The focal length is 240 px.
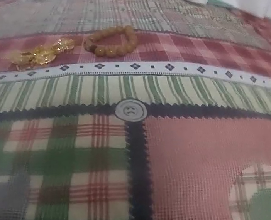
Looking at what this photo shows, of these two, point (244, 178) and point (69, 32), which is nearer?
point (244, 178)

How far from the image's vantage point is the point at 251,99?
8.29 inches

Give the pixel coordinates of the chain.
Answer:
[43,53]

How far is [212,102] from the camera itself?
195mm

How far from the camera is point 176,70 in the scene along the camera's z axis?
0.748 ft

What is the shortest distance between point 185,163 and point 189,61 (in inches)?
5.39

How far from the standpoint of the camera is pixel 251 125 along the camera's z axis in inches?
7.08

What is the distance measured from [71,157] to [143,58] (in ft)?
0.46

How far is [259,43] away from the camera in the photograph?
350 millimetres

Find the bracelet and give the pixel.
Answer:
[112,43]

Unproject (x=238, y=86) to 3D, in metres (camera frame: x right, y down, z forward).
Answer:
(0.104, -0.028, 0.224)

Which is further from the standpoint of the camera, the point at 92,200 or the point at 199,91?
the point at 199,91

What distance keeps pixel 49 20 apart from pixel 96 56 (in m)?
0.15

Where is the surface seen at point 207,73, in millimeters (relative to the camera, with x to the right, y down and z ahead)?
(74, -40, 233)

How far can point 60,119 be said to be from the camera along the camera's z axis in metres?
0.16

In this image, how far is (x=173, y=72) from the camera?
225 millimetres

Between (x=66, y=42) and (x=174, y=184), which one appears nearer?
(x=174, y=184)

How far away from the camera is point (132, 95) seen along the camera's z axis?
19.1 cm

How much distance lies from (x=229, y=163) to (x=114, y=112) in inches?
3.49
